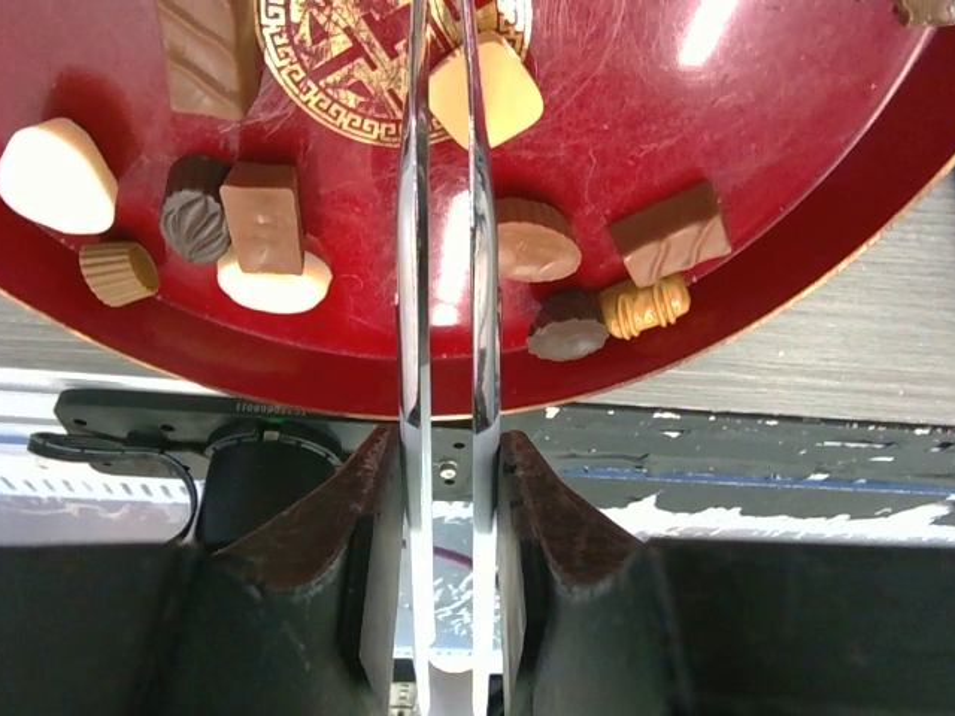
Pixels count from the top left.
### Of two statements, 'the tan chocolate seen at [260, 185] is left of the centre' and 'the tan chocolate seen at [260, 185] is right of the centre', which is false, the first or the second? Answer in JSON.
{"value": "the second"}

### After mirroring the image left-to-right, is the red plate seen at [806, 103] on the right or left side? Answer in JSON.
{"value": "left"}

